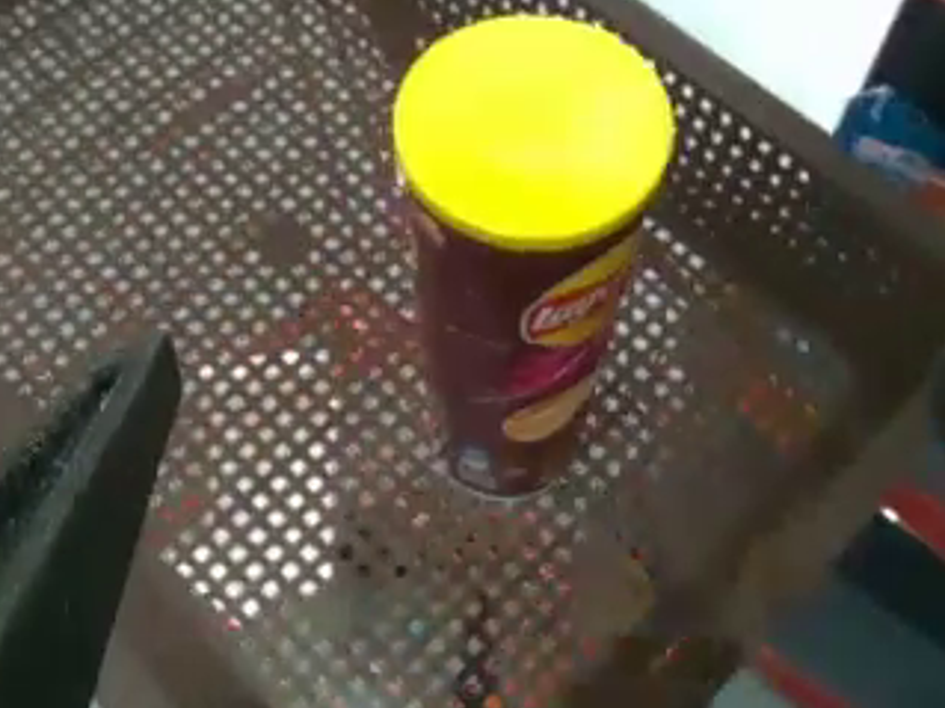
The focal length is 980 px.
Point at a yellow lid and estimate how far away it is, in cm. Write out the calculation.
Pixel: (531, 125)
Edges: (395, 133), (673, 133)
Apparent size = 673 - 395 = 278 px
Physical size ≈ 7.2 cm
Distance = focal length * physical size / apparent size = 980 * 7.2 / 278 = 25.4 cm
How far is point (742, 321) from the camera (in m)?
0.444
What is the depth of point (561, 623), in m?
0.405
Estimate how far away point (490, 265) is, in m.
0.256
